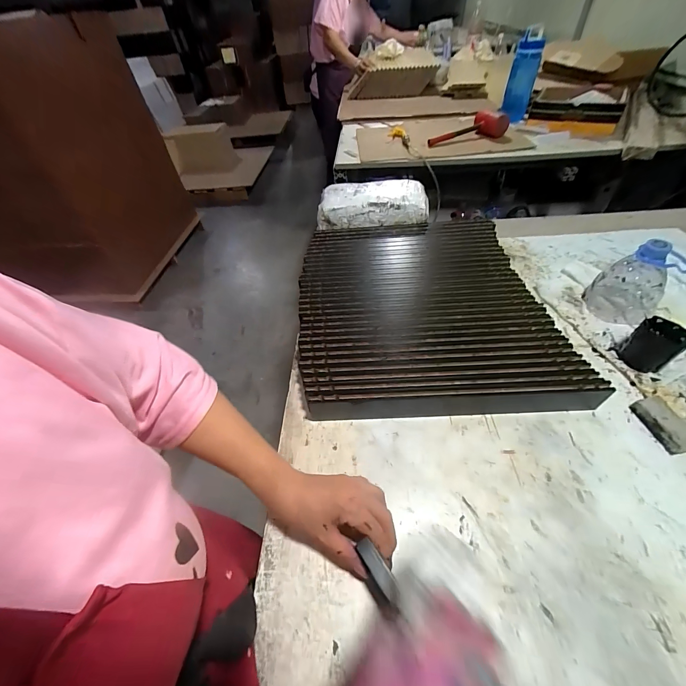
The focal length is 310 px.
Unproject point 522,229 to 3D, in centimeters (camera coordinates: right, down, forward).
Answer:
(45.2, -28.7, 79.1)

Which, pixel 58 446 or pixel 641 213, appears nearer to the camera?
pixel 58 446

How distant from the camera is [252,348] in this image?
5.863ft

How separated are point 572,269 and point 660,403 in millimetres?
326

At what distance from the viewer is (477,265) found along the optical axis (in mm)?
594

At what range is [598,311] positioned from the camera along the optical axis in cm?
55.4

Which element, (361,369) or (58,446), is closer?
(58,446)

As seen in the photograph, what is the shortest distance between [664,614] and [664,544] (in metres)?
0.07

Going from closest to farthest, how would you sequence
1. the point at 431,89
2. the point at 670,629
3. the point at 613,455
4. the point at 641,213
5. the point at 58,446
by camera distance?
the point at 58,446
the point at 670,629
the point at 613,455
the point at 641,213
the point at 431,89

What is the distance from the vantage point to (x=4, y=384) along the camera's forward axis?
0.14 metres

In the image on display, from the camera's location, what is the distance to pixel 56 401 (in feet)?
0.53

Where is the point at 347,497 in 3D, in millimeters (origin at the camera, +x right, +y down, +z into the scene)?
(5, 159, 321)

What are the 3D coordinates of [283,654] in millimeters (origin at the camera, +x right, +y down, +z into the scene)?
(-56, 293, 295)

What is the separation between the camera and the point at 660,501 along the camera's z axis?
1.192 feet

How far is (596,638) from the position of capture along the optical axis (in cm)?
29.1

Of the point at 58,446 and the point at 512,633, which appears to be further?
the point at 512,633

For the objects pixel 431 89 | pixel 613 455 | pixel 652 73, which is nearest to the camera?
pixel 613 455

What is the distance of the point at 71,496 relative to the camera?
5.77 inches

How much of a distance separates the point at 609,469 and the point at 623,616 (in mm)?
151

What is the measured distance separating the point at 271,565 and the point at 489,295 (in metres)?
0.50

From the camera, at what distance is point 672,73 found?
1.29 metres

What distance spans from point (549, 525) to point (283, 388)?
1.39 meters

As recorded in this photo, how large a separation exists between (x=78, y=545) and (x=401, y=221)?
732 millimetres
